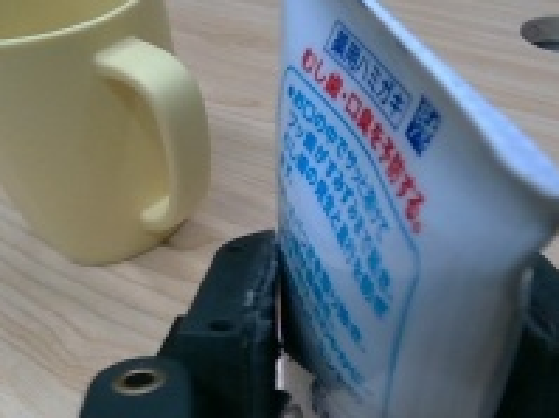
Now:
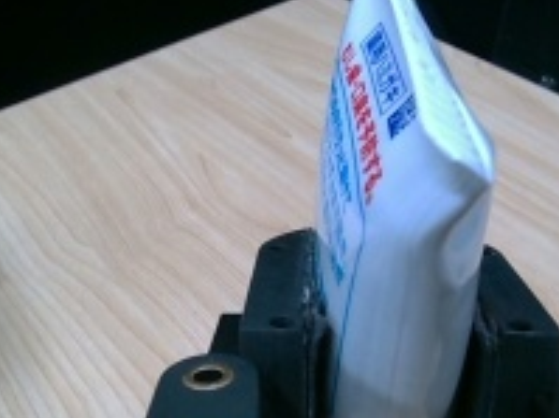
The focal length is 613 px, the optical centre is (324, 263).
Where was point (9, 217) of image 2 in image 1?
out of view
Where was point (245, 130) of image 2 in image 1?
out of view
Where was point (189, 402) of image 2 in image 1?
on the gripper
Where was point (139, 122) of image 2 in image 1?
out of view
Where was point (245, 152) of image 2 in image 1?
out of view
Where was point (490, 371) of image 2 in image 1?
on the gripper
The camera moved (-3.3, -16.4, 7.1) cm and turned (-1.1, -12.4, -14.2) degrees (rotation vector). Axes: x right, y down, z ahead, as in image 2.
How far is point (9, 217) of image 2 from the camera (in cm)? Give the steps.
In image 1: out of view, so can't triangulate
Depth: about 36.7 cm
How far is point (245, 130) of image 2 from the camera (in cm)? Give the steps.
In image 1: out of view, so can't triangulate
Depth: about 42.0 cm
